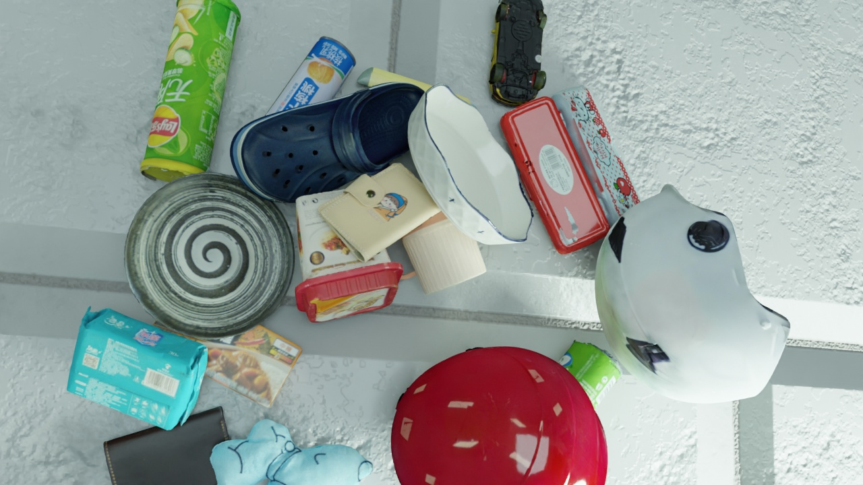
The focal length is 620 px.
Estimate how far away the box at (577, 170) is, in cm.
80.6
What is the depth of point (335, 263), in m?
0.636
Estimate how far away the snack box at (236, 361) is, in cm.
68.7
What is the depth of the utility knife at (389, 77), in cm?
78.9
